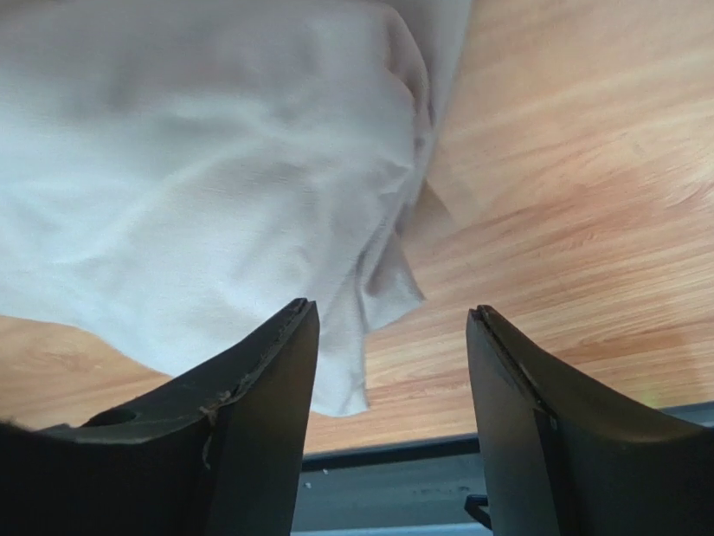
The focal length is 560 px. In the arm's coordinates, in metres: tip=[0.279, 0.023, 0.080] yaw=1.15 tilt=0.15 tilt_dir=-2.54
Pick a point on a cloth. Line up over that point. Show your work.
Cloth: at (144, 157)
Spot straight below the gripper: (410, 184)
Gap right in the picture ~ -0.086 m
Gap up in the picture ~ 0.011 m
Picture right, in the arm's axes = (cos(yaw), sin(yaw)) = (cos(1.15), sin(1.15)) = (0.408, 0.913)
Picture up, in the arm's axes = (-sin(yaw), cos(yaw)) = (-0.913, 0.408)
Move = gap right * picture right + gap up * picture up = -0.086 * (0.408, 0.913) + 0.011 * (-0.913, 0.408) = (-0.045, -0.074) m
Goal = tip + move = (0.279, 0.023) + (-0.045, -0.074) = (0.234, -0.051) m
Length of the move = sqrt((-0.045)**2 + (-0.074)**2) = 0.087 m
Lined up before moving (within 0.02 m)? 0.087 >= 0.02, so no
